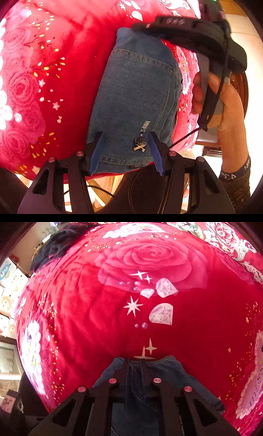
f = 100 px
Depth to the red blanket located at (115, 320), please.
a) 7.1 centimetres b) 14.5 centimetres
b)
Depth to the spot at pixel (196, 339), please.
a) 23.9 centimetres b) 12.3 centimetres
b)
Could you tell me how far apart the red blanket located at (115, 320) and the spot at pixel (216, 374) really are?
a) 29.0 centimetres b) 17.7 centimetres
b)
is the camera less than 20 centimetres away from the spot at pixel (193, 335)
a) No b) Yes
b)
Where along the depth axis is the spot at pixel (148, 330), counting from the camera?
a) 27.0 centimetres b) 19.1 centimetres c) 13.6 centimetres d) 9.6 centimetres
c)
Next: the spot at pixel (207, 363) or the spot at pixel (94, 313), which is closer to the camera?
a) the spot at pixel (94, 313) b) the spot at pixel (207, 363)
b)
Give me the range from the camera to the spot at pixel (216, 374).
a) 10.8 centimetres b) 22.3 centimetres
a)
